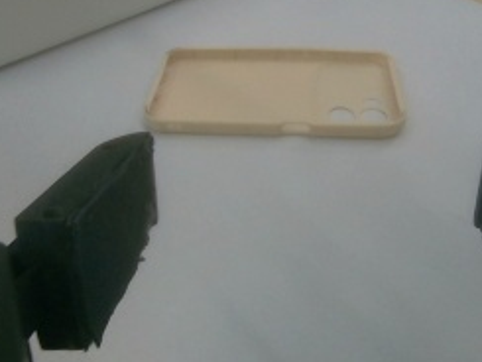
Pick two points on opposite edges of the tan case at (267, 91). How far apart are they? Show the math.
True size ≈ 17.0 cm
Endpoints: (155, 89), (400, 95)
Size in pixels = √((400 − 155)² + (95 − 89)²) = 245 px
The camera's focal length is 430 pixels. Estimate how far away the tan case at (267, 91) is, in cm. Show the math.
Distance from the camera = focal length × true size / size in pixels = 430 × 17.0 / 245 = 29.8 cm
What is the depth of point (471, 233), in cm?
21.9
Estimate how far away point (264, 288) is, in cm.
20.0
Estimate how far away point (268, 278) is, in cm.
20.4
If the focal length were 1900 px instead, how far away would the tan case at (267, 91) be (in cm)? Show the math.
Distance from the camera = focal length × true size / size in pixels = 1900 × 17.0 / 245 = 131.8 cm
